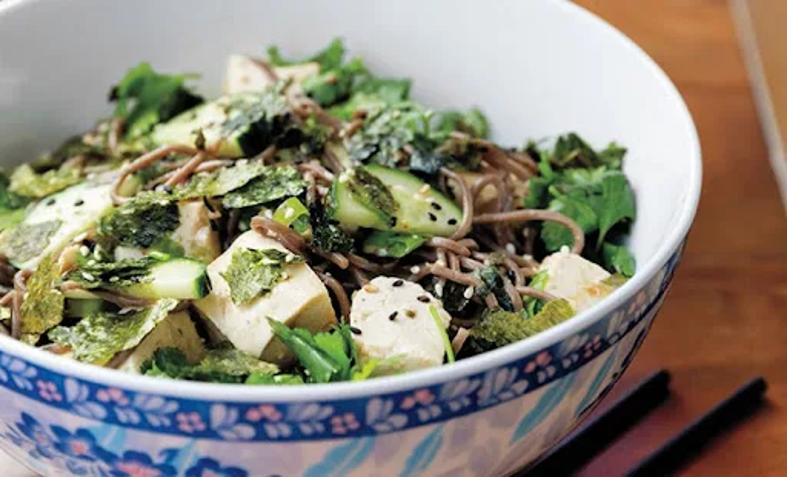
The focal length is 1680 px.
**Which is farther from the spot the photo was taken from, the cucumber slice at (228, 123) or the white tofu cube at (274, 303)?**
The cucumber slice.

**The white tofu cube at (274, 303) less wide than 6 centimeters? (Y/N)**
Y.

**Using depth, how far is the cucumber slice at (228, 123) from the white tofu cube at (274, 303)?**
9.6 centimeters.

